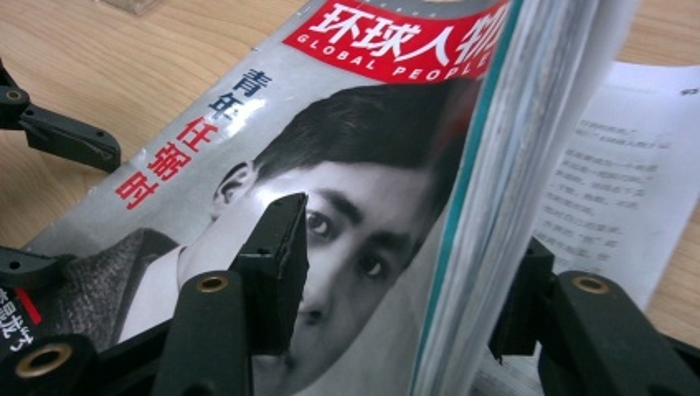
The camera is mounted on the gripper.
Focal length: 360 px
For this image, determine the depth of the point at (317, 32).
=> roughly 20.2 centimetres
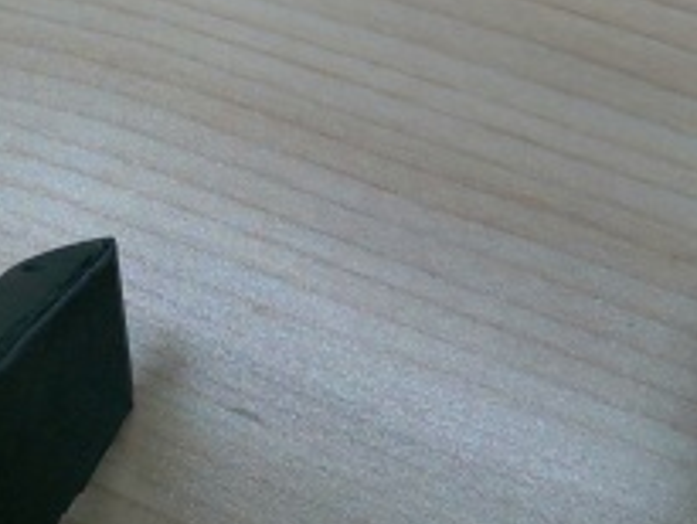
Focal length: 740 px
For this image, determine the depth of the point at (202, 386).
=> roughly 10.2 centimetres
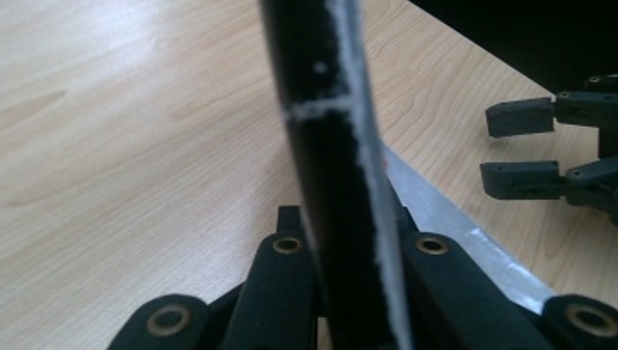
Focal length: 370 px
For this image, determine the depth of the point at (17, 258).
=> roughly 15.8 centimetres
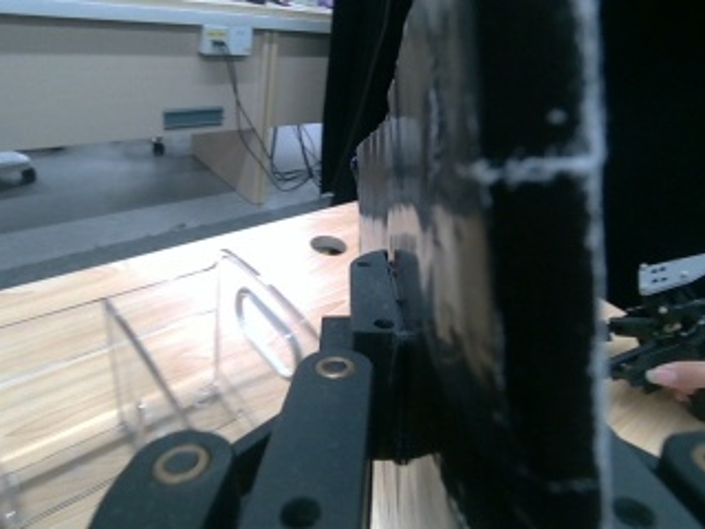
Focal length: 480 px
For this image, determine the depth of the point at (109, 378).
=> roughly 40.4 centimetres
